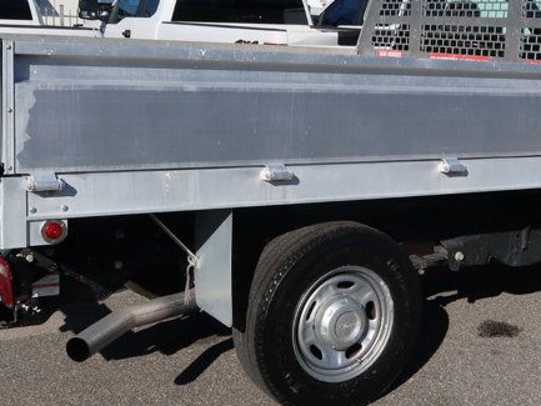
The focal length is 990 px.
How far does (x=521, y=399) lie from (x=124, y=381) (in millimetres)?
1916

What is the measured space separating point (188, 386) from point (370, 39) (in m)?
2.82

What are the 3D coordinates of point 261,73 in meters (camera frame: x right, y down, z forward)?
(-0.03, -0.51, 3.91)

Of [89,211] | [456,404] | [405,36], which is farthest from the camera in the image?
[405,36]

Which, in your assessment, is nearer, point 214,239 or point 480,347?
point 214,239

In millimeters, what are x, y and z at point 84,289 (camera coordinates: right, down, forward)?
(-784, 364, 4284)

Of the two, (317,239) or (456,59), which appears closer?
(317,239)

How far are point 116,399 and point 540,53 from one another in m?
2.83

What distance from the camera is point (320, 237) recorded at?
4249mm

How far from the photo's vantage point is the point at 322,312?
14.5 ft

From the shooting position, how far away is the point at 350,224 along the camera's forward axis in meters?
4.40

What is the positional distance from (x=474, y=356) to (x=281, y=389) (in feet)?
4.64

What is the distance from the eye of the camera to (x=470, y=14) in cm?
580

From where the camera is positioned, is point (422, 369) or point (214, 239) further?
point (422, 369)

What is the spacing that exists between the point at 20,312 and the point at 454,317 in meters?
2.78

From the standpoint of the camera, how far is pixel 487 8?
566cm

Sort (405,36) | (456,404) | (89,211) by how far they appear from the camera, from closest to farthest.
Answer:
1. (89,211)
2. (456,404)
3. (405,36)

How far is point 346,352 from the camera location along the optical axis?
4575 millimetres

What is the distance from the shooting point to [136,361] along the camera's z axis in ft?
16.7

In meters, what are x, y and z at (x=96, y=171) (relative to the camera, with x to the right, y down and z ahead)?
(-0.64, -0.12, 3.72)

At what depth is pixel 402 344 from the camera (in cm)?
457

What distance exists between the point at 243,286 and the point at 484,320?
212cm

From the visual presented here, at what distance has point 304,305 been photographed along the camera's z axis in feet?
14.2
